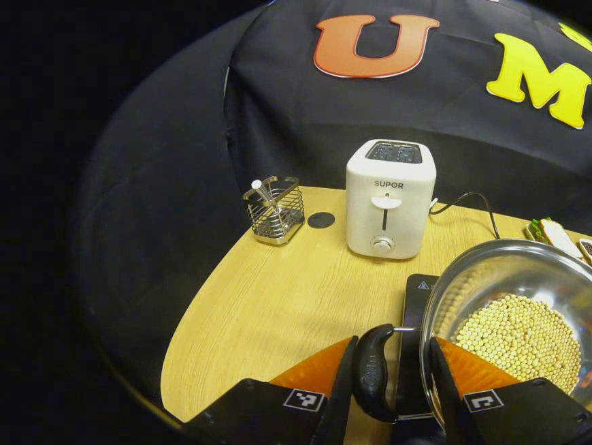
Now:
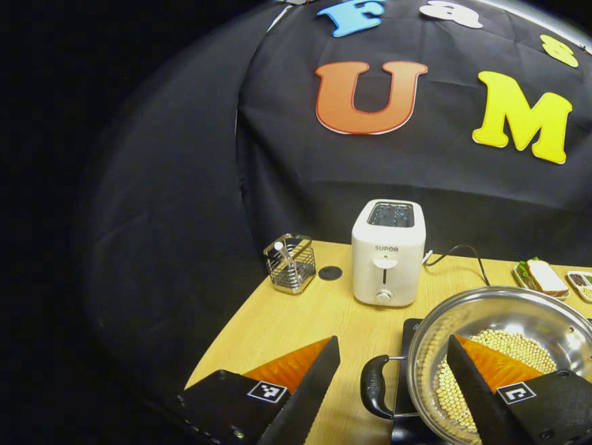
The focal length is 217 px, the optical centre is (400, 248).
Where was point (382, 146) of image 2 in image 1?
[385, 90]
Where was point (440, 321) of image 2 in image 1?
[460, 279]
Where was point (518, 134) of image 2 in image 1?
[535, 93]
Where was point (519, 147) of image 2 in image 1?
[536, 105]
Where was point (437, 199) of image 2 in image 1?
[445, 145]
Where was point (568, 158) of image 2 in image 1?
[586, 125]
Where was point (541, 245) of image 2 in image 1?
[553, 208]
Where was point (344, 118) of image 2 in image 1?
[344, 63]
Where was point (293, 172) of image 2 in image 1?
[285, 117]
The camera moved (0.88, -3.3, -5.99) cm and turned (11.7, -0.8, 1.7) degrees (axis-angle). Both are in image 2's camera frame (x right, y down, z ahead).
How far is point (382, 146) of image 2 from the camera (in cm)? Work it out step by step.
In image 1: (385, 90)
Lens distortion: too large to triangulate
Depth by eye ≈ 50.9 cm
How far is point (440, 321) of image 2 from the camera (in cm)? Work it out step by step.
In image 1: (460, 279)
Lens distortion: too large to triangulate
Depth by eye ≈ 23.9 cm
